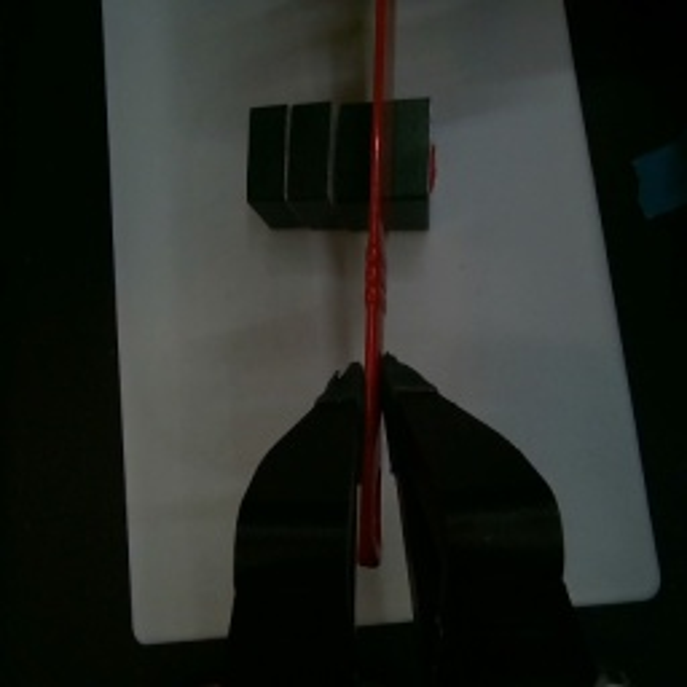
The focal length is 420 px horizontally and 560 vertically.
[request] Distance of the white cutting board at (511, 326) from the lens, in centimeters? Number only.
[reply] 20.5
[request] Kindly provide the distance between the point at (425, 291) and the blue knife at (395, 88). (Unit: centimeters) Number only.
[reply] Can't see any blue knife.
